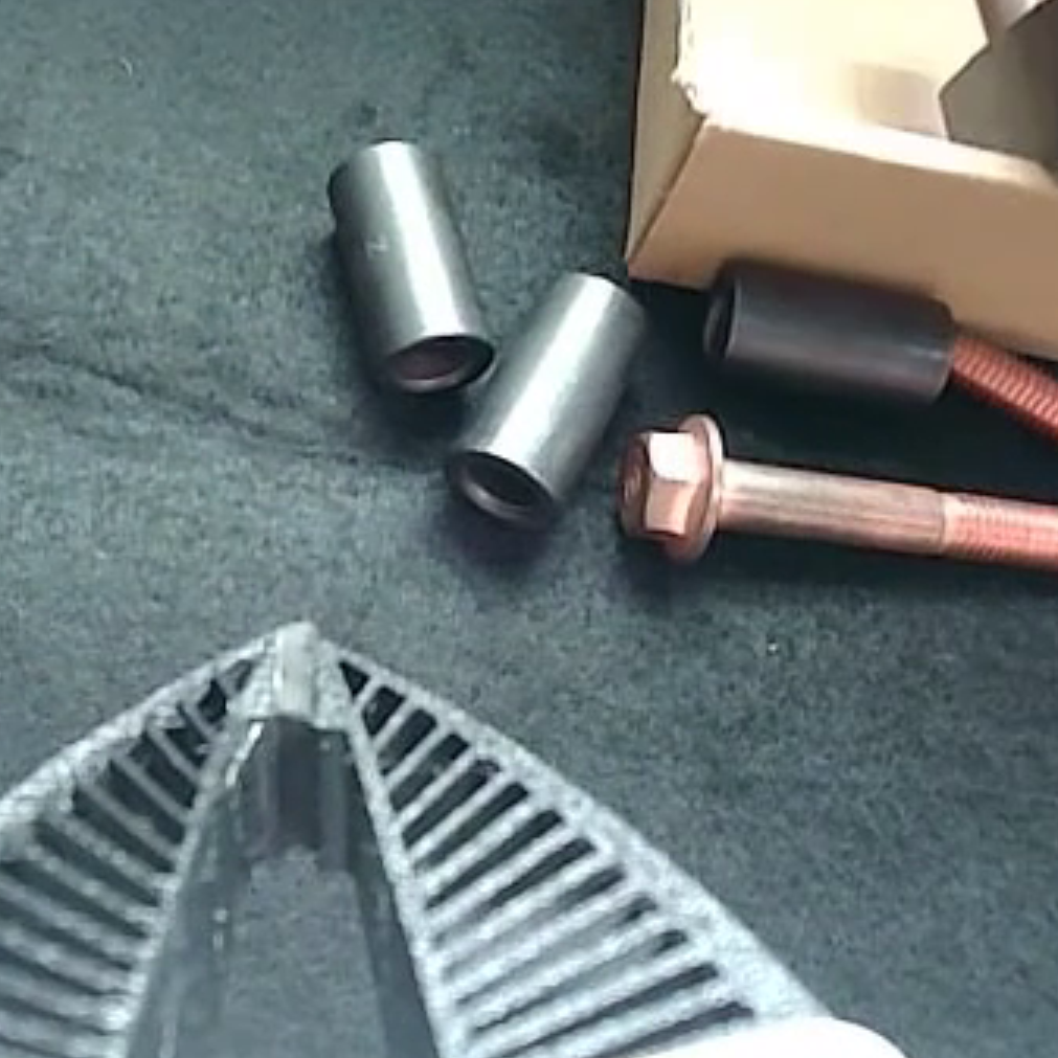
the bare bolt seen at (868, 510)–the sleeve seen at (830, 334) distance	2.5 cm
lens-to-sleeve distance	19.6 cm
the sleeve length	3.4 cm
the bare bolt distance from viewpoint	18.9 cm
